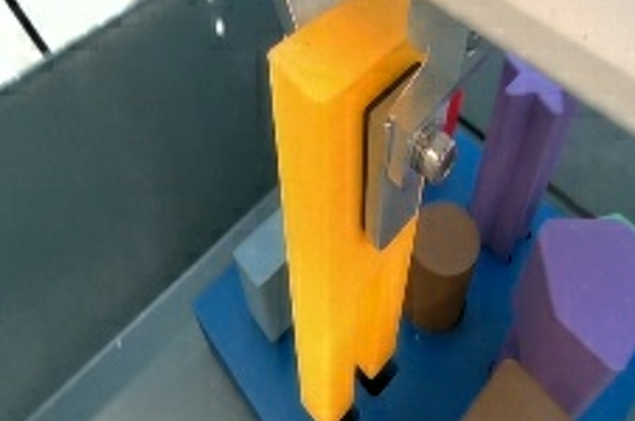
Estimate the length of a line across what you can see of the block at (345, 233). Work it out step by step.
Physical size ~ 15.9 cm
Edge pixels: (345, 1), (345, 411)
Size in the image = 411 - 1 = 410 px
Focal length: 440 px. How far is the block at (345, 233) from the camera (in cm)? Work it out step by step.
Distance = focal length * physical size / size in the image = 440 * 15.9 / 410 = 17.1 cm
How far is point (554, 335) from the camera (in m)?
0.176
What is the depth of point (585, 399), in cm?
17.9
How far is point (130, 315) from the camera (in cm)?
34.8
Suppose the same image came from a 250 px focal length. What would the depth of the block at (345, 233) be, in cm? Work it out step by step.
Distance = focal length * physical size / size in the image = 250 * 15.9 / 410 = 9.7 cm
